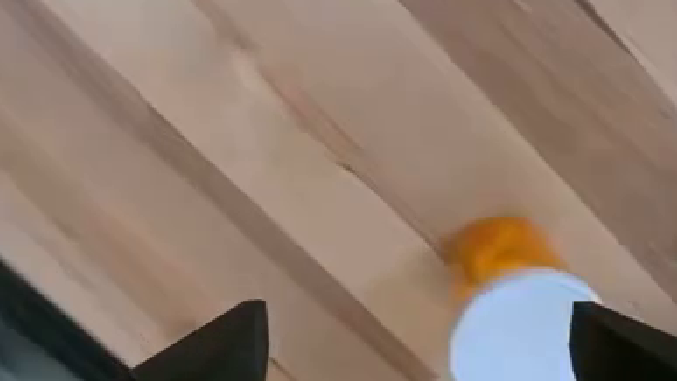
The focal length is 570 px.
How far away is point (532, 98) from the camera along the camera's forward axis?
0.193 metres

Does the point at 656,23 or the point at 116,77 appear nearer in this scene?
the point at 656,23

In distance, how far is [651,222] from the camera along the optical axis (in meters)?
0.197

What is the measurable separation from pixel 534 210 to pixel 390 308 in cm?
6.6

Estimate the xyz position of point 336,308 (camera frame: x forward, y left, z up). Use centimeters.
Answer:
(22.3, 0.0, -4.7)

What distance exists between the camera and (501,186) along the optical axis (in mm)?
202

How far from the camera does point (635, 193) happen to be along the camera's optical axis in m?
0.195

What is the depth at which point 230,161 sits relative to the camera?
8.46 inches

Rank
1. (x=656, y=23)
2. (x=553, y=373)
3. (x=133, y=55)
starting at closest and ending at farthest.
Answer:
(x=553, y=373) < (x=656, y=23) < (x=133, y=55)

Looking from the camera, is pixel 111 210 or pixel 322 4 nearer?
pixel 322 4

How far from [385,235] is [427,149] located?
0.036 metres

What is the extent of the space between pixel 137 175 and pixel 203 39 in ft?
0.190

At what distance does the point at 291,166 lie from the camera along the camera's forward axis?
212mm

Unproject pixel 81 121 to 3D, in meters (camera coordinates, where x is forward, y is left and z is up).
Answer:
(0.219, 0.095, 0.025)

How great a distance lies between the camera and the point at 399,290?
21.8 centimetres

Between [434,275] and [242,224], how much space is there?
0.250 ft

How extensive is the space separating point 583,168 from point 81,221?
192 millimetres

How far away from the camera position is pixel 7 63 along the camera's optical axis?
218 mm

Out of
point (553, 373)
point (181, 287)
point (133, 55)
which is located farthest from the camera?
point (181, 287)

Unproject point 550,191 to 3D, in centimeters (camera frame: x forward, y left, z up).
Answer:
(20.0, -7.6, 0.0)

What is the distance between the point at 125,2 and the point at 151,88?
30 millimetres

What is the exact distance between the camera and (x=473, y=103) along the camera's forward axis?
0.197 meters

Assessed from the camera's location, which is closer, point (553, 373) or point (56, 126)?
point (553, 373)
